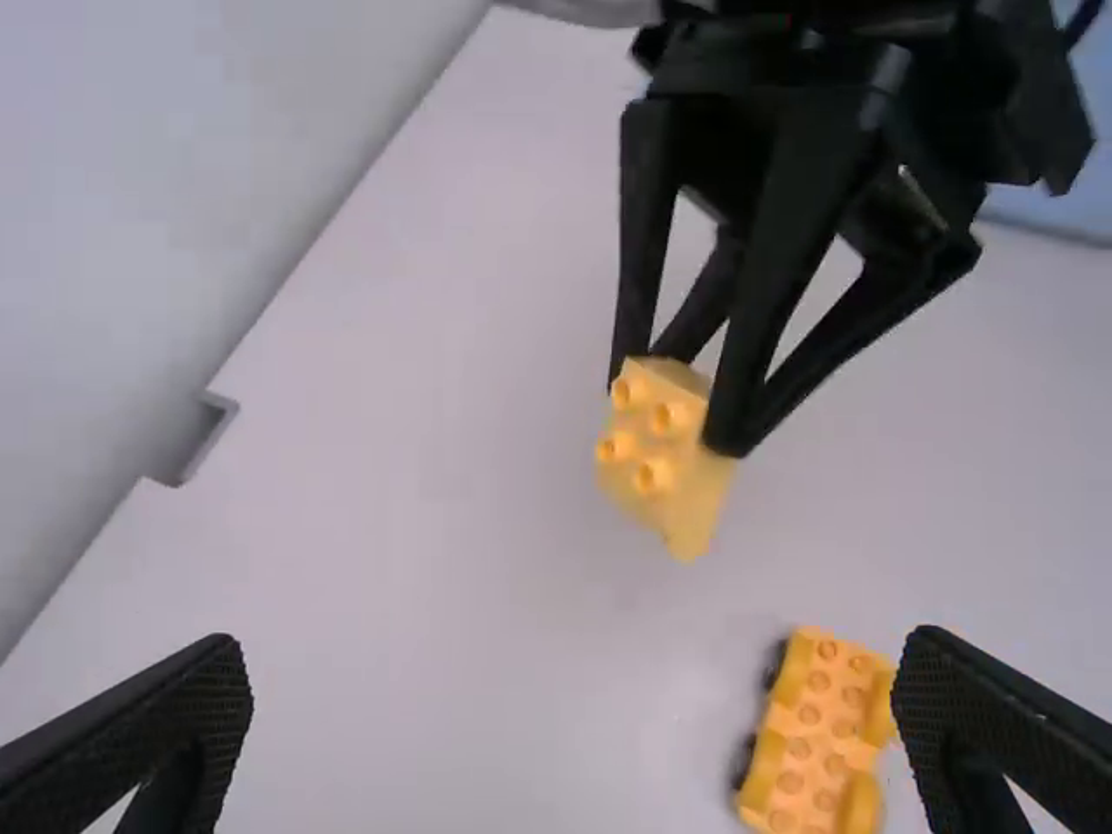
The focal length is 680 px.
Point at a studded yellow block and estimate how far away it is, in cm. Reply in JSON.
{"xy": [657, 469], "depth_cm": 16.8}
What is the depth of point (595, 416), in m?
0.420
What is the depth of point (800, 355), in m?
0.166
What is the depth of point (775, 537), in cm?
37.8
